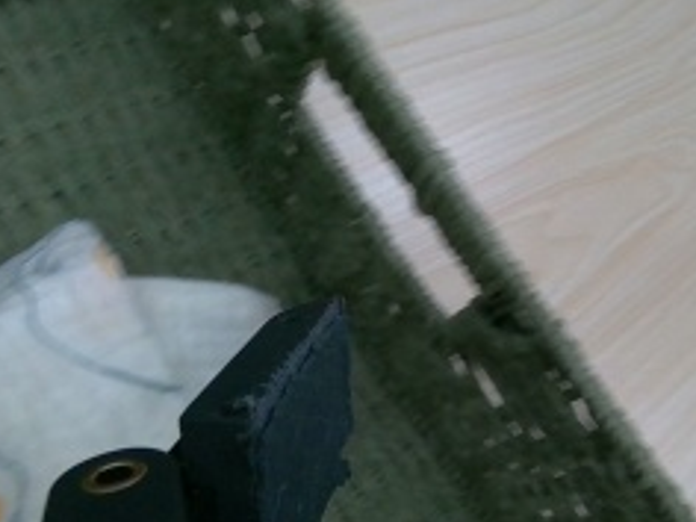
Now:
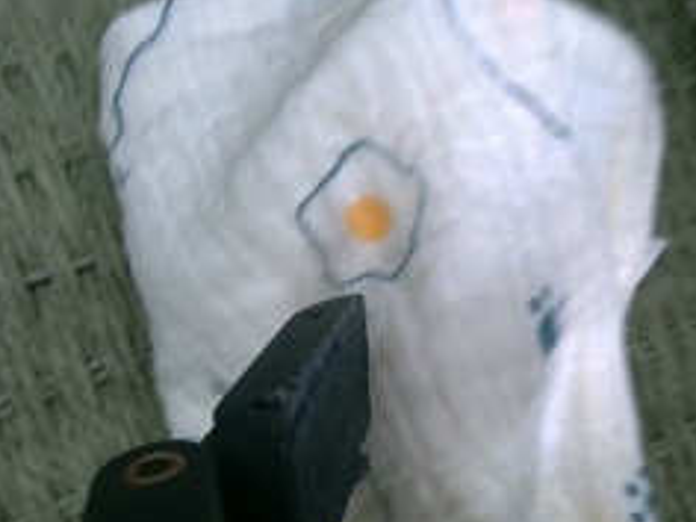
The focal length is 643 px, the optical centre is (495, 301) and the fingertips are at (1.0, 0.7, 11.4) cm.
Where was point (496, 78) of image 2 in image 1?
[91, 368]
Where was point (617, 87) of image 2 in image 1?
[240, 324]
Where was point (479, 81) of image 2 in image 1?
[72, 375]
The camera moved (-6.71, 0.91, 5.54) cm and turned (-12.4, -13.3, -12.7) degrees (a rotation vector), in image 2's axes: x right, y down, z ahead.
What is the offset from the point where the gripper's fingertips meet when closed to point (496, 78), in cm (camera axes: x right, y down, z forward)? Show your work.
Match in image 1: (91, 368)
Lens distortion: small
Corrected for the turn = (91, 368) rotated by (12.4, 13.3, 12.7) degrees = (281, 162)
Disparity in x = 281 - 496 = -215 px
Pixels from centre = 281 - 495 = -214 px
Depth = (focal length × move right - pixels from centre × move ahead) / disparity = (643 × (-6.71) - (-214) × 5.54) / (-215) = (-4314.53 - (-1185.56)) / (-215) = -3128.97 / (-215) = 14.6 cm
Right of the camera = (x - centre x) × depth / focal length = (496 - 495) × 14.6 / 643 = 0.0 cm
Down from the camera = (y - centre y) × depth / focal length = (78 - 301) × 14.6 / 643 = -5.1 cm
Offset = (right, down, depth) - fingertips = (0.0, -5.1, 14.6) - (1.0, 0.7, 11.4) = (-1.0, -5.8, 3.2) cm
Would closing now pinch that exact spot? no
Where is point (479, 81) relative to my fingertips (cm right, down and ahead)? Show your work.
Match in image 1: (72, 375)
Lens distortion: small
Corrected for the turn = (72, 375) rotated by (12.4, 13.3, 12.7) degrees = (266, 165)
Disparity in x = 266 - 479 = -213 px
Pixels from centre = 266 - 495 = -229 px
Depth = (focal length × move right - pixels from centre × move ahead) / disparity = (643 × (-6.71) - (-229) × 5.54) / (-213) = (-4314.53 - (-1268.66)) / (-213) = -3045.87 / (-213) = 14.3 cm
Right of the camera = (x - centre x) × depth / focal length = (479 - 495) × 14.3 / 643 = -0.4 cm
Down from the camera = (y - centre y) × depth / focal length = (81 - 301) × 14.3 / 643 = -4.9 cm
Offset = (right, down, depth) - fingertips = (-0.4, -4.9, 14.3) - (1.0, 0.7, 11.4) = (-1.4, -5.6, 2.9) cm
Would closing now pinch that exact spot? no
